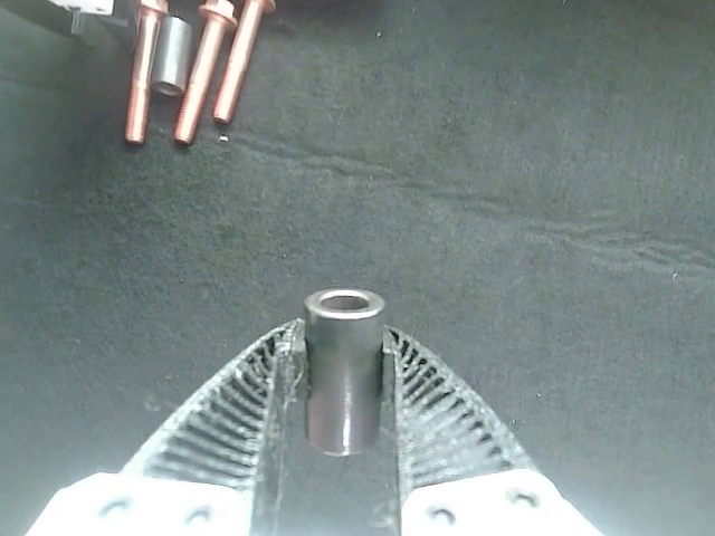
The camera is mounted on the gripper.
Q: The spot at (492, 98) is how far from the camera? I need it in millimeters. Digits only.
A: 293
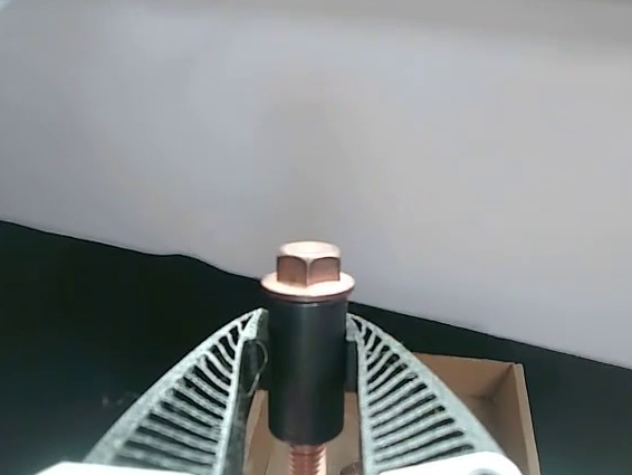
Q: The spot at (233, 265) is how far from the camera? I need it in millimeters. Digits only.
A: 422
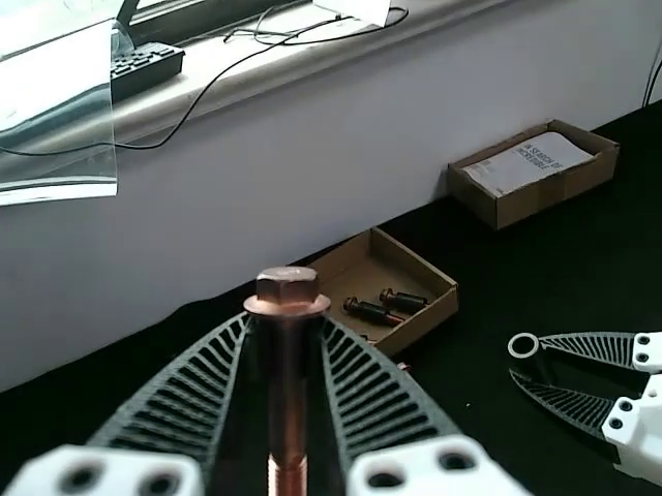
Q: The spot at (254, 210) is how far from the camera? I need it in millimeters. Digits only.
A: 558
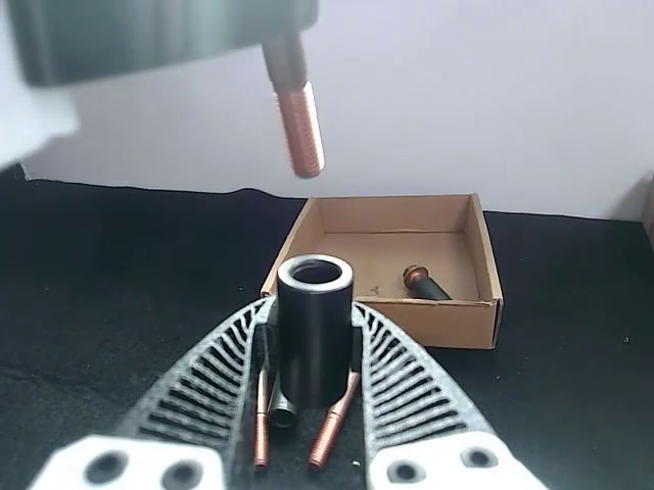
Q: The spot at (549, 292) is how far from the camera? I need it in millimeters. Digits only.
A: 358
